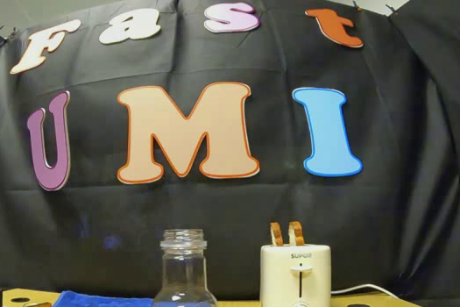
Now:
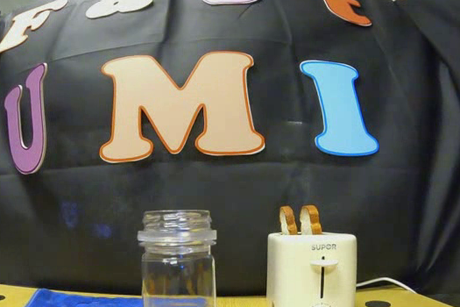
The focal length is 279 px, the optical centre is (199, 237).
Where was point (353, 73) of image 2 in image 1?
[341, 97]
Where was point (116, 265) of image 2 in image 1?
[131, 272]
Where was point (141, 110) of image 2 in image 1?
[153, 137]
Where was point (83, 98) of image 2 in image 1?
[100, 123]
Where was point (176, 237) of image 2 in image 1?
[183, 244]
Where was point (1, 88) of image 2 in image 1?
[23, 108]
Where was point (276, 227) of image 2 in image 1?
[268, 240]
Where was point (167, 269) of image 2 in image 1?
[178, 265]
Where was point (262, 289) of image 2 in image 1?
[256, 293]
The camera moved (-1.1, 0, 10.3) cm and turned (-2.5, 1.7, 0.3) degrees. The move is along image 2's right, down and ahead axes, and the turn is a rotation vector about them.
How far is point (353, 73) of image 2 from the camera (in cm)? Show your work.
Same point in image 1: (341, 97)
Lens distortion: too large to triangulate
Depth by eye ≈ 52.1 cm
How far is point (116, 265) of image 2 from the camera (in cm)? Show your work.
Same point in image 1: (131, 272)
Lens distortion: too large to triangulate
Depth by eye ≈ 64.3 cm
